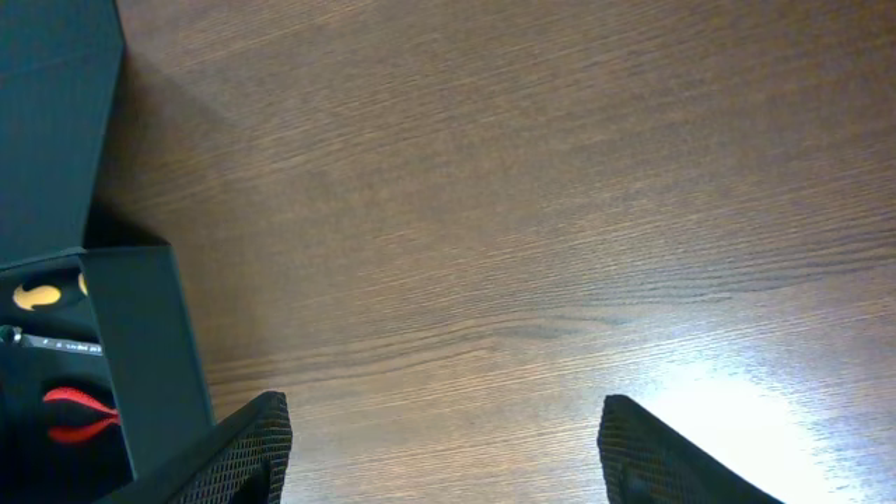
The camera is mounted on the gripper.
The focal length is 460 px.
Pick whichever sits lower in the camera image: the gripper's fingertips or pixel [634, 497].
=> Pixel [634, 497].
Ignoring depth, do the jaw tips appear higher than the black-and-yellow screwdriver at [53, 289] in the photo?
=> No.
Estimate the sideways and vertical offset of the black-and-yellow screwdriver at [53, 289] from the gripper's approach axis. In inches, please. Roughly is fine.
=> 12 inches left and 4 inches down.
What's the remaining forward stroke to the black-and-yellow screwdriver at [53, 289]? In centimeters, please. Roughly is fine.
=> 24 centimeters.
